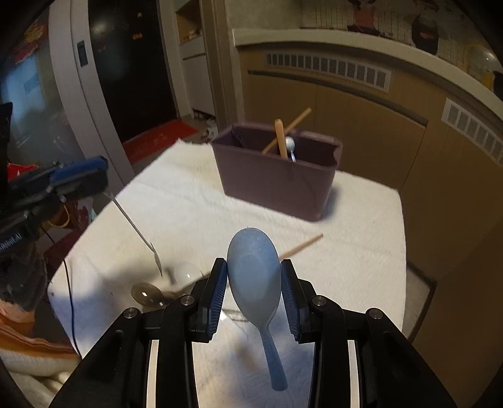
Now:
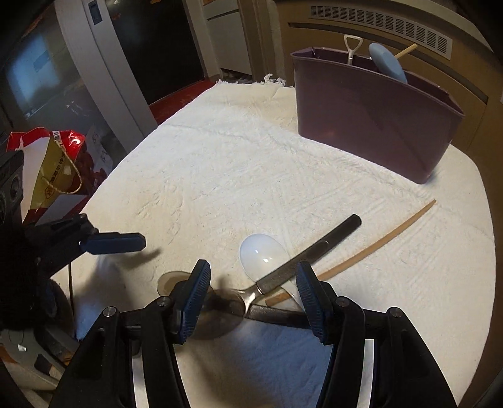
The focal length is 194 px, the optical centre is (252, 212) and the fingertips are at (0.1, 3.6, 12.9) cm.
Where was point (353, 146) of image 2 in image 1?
[260, 200]
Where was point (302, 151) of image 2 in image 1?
[222, 208]
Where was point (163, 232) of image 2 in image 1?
[136, 261]
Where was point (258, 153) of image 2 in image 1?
[194, 209]
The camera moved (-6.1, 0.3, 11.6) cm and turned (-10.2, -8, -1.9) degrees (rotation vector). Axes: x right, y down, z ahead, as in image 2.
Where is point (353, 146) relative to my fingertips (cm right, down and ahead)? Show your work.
In image 1: (260, 200)
Lens distortion: too large to triangulate
Depth by eye: about 18.9 cm
Right of the camera: about 11.5 cm
Down from the camera: about -7.5 cm
Offset = (right, down, depth) - fingertips = (11.5, -7.5, 18.9) - (0.1, 3.6, 12.9) = (11.4, -11.1, 6.0) cm
If I closed now, would that point be between the fingertips? no
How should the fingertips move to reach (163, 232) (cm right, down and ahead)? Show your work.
In image 1: (136, 261)
Lens distortion: too large to triangulate
Depth by eye: about 18.0 cm
Right of the camera: about -8.9 cm
Down from the camera: about 2.0 cm
Offset = (right, down, depth) - fingertips = (-8.9, 2.0, 18.0) - (0.1, 3.6, 12.9) = (-9.0, -1.6, 5.1) cm
If I closed now, would that point be between the fingertips? no
